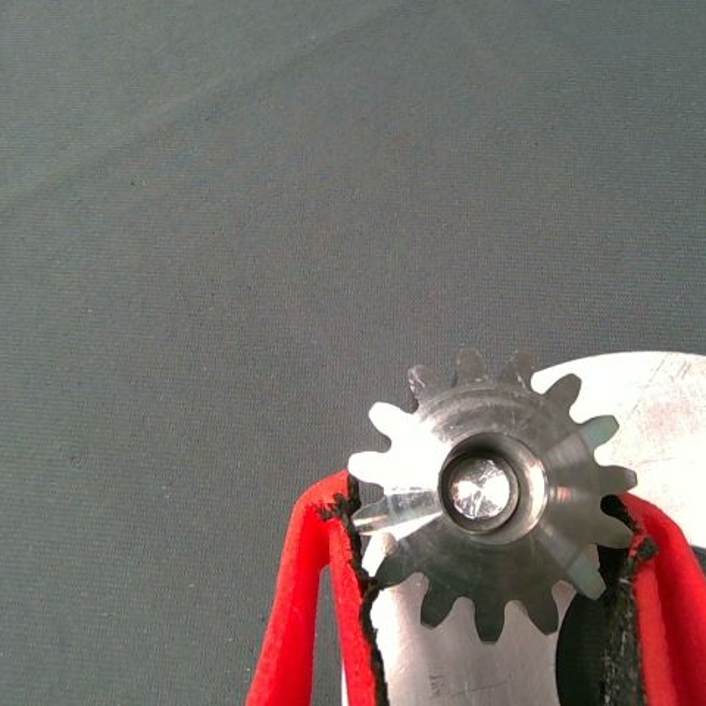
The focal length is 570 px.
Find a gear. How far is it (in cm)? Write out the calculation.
Location: (491, 478)
Endpoints: (384, 453), (618, 548)
Size in pixels = √((618 - 384)² + (548 - 453)²) = 253 px
Physical size ≈ 3.5 cm
Depth = focal length × physical size / size in pixels = 570 × 3.5 / 253 = 7.9 cm
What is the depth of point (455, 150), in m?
0.163
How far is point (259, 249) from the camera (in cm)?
15.4
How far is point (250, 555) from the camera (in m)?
0.128
